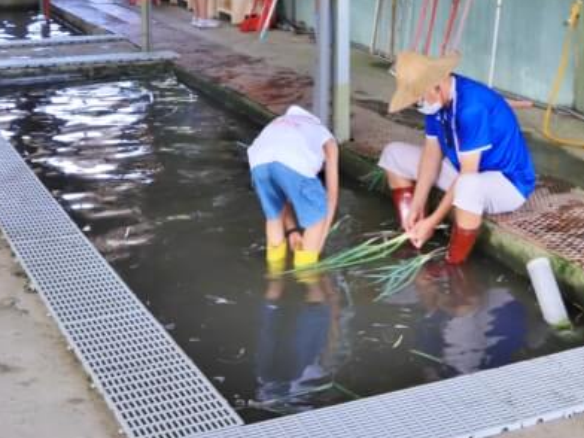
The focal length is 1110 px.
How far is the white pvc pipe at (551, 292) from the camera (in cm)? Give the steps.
Edge pixels: (535, 257), (560, 329)
Actual size: about 30.9 cm
Apparent size = sqrt((560 - 535)^2 + (329 - 257)^2) = 76 px
Distance from the camera = focal length * actual size / apparent size = 1110 * 30.9 / 76 = 451.3 cm
